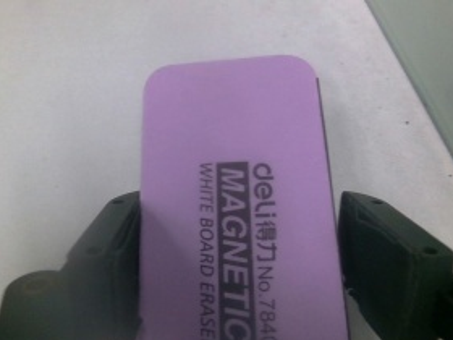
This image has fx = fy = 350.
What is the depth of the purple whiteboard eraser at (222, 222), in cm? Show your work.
Real span ~ 4.2 cm
Endpoints: (143, 222), (334, 222)
Span in the image = 334 - 143 = 191 px
Distance from the camera = focal length * real span / span in the image = 350 * 4.2 / 191 = 7.7 cm
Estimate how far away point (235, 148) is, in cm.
8.1
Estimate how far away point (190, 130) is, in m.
0.084
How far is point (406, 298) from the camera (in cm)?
6.6
